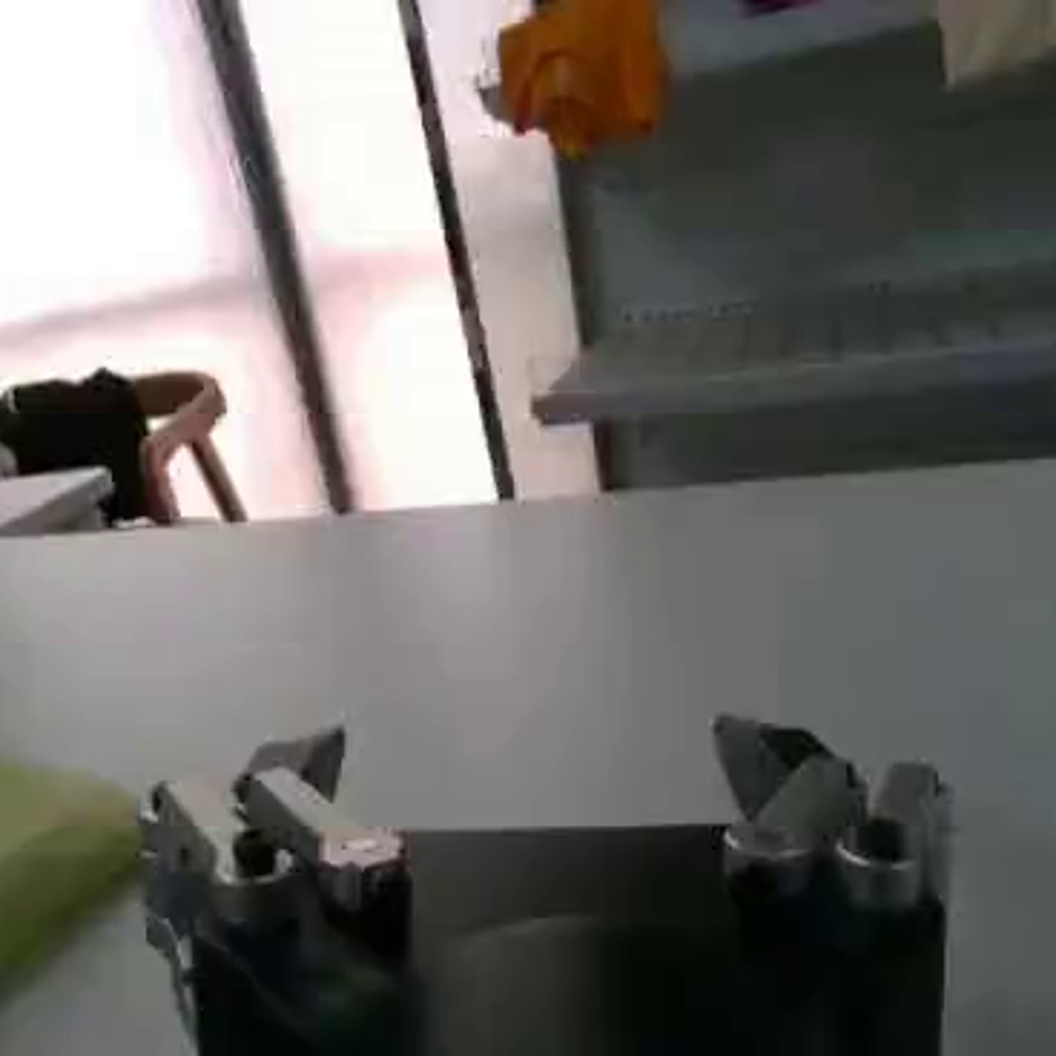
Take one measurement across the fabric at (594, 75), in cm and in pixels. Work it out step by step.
Real span ≈ 18.4 cm
Opposite edges: (502, 86), (667, 67)
Apparent span = sqrt((667 - 502)^2 + (86 - 67)^2) = 166 px
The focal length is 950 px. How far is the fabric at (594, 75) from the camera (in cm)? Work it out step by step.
Distance = focal length * real span / apparent span = 950 * 18.4 / 166 = 105.3 cm
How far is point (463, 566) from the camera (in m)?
0.560
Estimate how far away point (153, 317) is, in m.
2.106
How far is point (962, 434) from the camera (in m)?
1.370
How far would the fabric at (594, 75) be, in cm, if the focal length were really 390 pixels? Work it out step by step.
Distance = focal length * real span / apparent span = 390 * 18.4 / 166 = 43.2 cm
